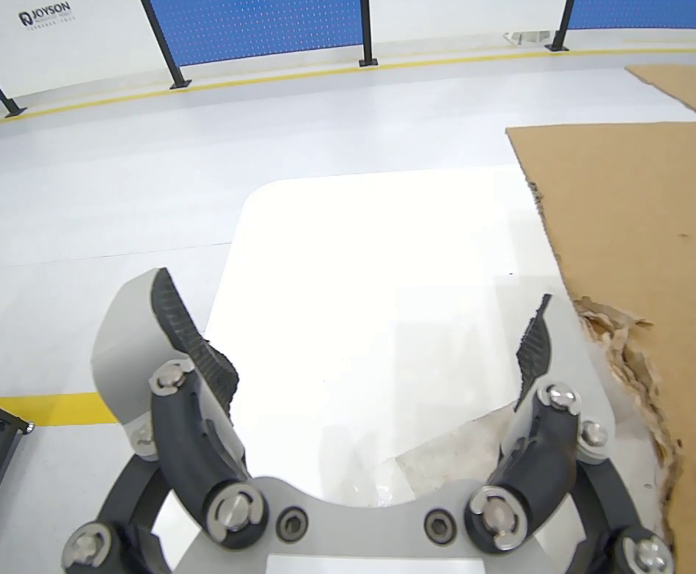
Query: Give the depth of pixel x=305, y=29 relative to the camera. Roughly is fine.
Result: Pixel x=305, y=29 appears at a camera distance of 239 centimeters.
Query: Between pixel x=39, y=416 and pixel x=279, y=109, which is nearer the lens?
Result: Measured from the camera, the closer of pixel x=279, y=109 and pixel x=39, y=416 is pixel x=39, y=416.
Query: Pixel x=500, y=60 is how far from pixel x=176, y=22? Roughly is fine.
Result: Pixel x=176, y=22 and pixel x=500, y=60 sit about 230 centimeters from each other.
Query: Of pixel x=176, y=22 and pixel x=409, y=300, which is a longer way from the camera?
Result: Ranking pixel x=176, y=22 and pixel x=409, y=300 by depth, the farther comes out as pixel x=176, y=22.
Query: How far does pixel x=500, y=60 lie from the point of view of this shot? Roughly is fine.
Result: The estimated depth of pixel x=500, y=60 from the camera is 243 centimeters.
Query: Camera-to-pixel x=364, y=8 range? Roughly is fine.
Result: From where the picture was taken, pixel x=364, y=8 is about 230 centimeters away.
